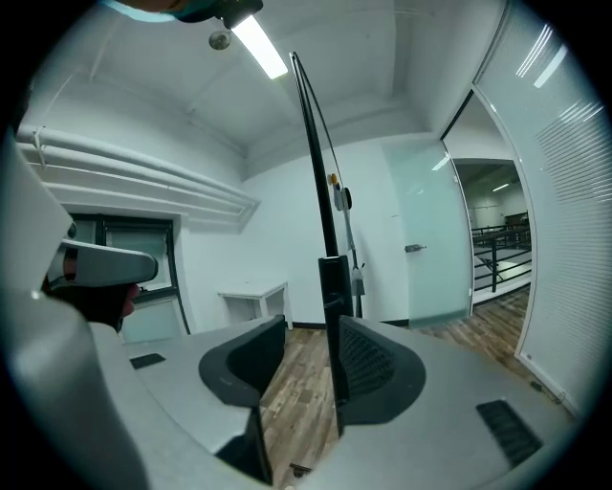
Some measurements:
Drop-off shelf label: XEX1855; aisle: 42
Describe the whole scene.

This is a fisheye view of a white room with a wood-look floor, a dark-framed window and a small white table against the wall. Pipes run along the left wall, and an open doorway on the right shows black railings beyond it. Grey and black gripper parts fill the bottom of the view, with a tall dark pole standing near the middle.

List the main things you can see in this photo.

A small white table, a tall black pole, white pipes along the wall, a window, a glass door, a ceiling light and a wood-look floor are in view.

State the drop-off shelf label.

The drop-off shelf label is XEX1855.

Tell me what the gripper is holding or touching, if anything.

Apparently a tall black pole

Which one is deeper in the image, the post at [320, 191] or the surface at [304, 230]?

the surface at [304, 230]

